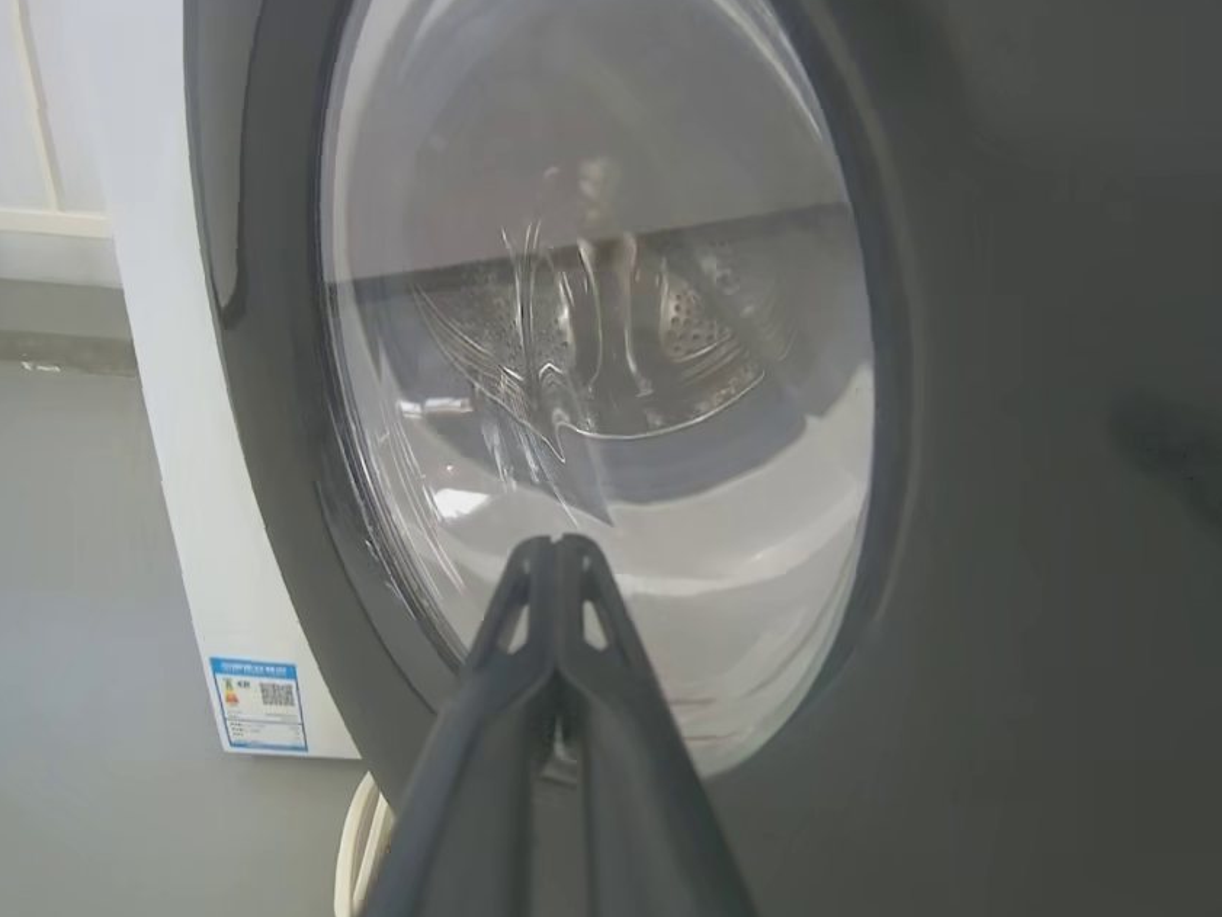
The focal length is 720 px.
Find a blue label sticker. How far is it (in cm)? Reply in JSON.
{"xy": [257, 688], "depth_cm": 56.0}
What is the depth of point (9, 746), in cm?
60.6
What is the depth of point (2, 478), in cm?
94.0
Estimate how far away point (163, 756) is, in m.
0.617
